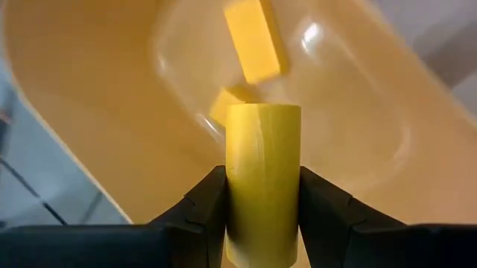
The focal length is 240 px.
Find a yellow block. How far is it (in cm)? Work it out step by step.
Position in the image: (249, 13)
Opposite edges: (234, 45), (278, 32)
Apparent size = sqrt((278 - 234)**2 + (45 - 32)**2) = 46 px
Real size ~ 3.4 cm
Distance from the camera = focal length * real size / apparent size = 240 * 3.4 / 46 = 17.7 cm
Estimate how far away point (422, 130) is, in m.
0.190
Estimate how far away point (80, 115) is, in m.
0.170
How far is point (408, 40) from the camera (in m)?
0.175
